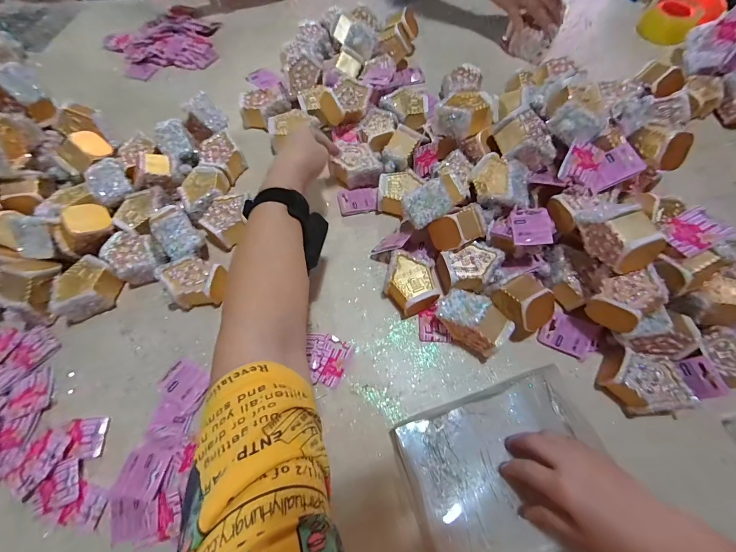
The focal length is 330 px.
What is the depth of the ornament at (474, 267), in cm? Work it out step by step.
Opposite edges: (435, 261), (503, 261)
Actual span ≈ 9.4 cm
Span in pixels = 503 - 435 = 68 px
Depth = focal length * actual span / span in pixels = 330 * 9.4 / 68 = 45.6 cm
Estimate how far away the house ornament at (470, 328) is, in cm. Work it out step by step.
Opposite edges: (443, 295), (497, 350)
Actual span ≈ 9.8 cm
Span in pixels = sqrt((497 - 443)^2 + (350 - 295)^2) = 77 px
Depth = focal length * actual span / span in pixels = 330 * 9.8 / 77 = 42.0 cm
